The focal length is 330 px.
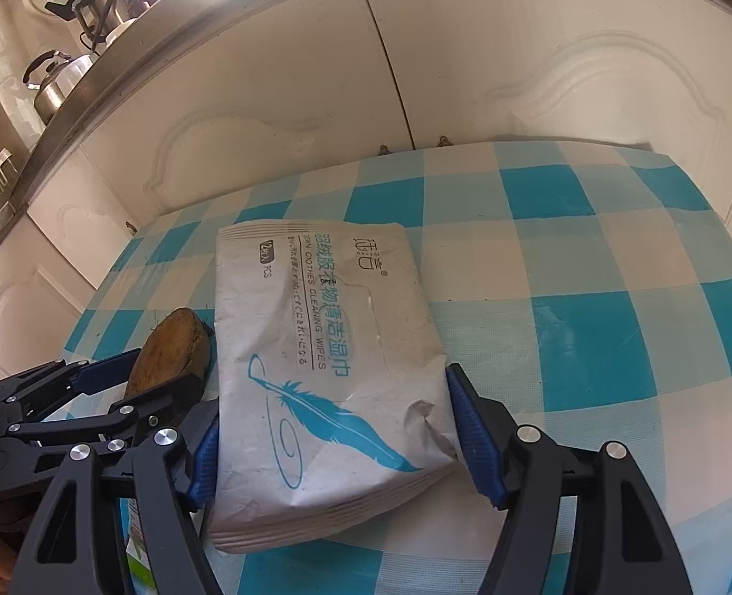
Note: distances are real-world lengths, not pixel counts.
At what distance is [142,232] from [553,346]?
0.447 m

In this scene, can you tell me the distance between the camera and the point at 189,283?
0.756ft

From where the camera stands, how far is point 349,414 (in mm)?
93

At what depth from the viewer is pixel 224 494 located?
71 millimetres

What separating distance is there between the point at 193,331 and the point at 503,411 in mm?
159

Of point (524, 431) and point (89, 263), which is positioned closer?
point (524, 431)

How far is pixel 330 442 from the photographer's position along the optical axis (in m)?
0.086

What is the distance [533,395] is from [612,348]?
0.145 feet

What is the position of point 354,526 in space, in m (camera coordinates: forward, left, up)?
(0.100, 0.003, -0.086)

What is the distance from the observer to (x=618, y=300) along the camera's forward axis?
122 mm

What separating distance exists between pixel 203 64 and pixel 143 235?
9.25 inches

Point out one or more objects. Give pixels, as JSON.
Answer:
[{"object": "steel kettle", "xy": [57, 83]}]

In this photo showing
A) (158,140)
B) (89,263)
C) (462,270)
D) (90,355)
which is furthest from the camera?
(89,263)

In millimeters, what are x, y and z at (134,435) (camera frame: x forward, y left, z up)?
(96, 91, -56)

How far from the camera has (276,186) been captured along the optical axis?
28.6 centimetres

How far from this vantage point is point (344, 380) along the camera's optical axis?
0.101m

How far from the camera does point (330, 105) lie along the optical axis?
9.24 inches

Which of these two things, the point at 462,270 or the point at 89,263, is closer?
the point at 462,270
